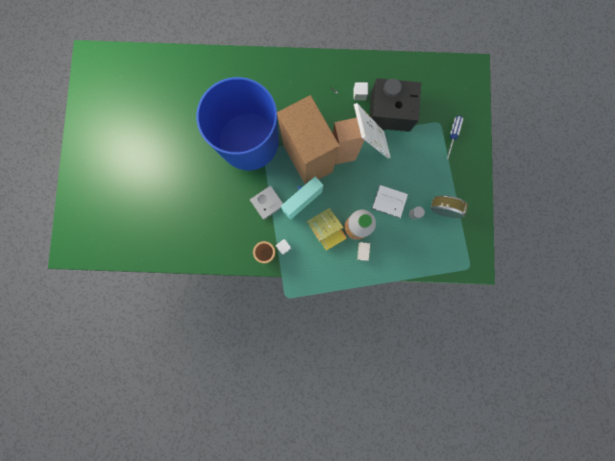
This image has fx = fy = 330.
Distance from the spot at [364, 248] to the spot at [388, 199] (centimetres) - 15.1cm
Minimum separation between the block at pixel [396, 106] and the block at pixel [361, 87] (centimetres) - 1.3cm
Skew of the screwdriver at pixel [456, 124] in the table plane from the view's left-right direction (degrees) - 72 degrees
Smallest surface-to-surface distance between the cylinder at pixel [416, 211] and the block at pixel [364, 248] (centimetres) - 13.6cm
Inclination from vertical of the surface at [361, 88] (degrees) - 89 degrees
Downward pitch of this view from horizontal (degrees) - 84 degrees
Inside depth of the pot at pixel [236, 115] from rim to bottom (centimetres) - 15.7cm
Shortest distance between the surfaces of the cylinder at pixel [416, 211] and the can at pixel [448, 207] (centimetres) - 2.0cm
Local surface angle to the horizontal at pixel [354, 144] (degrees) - 90 degrees
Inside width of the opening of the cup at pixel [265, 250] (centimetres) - 4.5cm
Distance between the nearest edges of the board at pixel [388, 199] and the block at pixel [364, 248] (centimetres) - 9.4cm
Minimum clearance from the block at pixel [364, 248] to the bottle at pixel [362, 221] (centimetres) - 1.0cm
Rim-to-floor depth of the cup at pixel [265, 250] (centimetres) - 6.4cm
